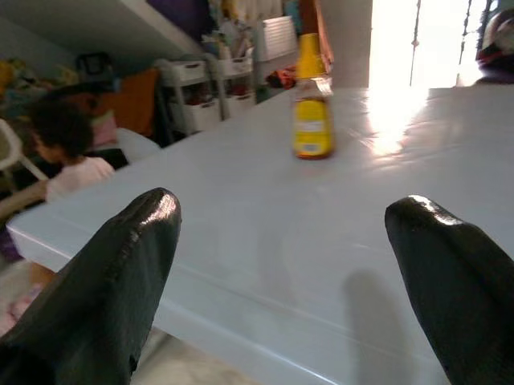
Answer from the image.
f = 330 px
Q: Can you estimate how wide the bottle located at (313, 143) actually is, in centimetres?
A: 4.5 centimetres
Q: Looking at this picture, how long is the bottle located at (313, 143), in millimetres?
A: 161 millimetres
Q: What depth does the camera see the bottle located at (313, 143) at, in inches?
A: 17.4 inches
